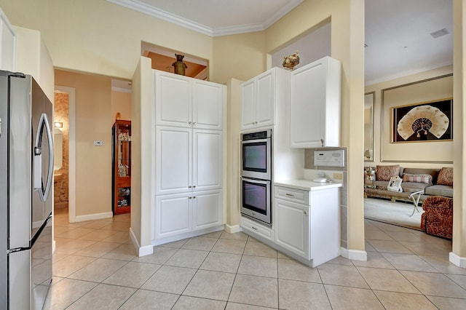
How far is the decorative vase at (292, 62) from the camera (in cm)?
289.6
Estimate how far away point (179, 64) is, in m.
3.29
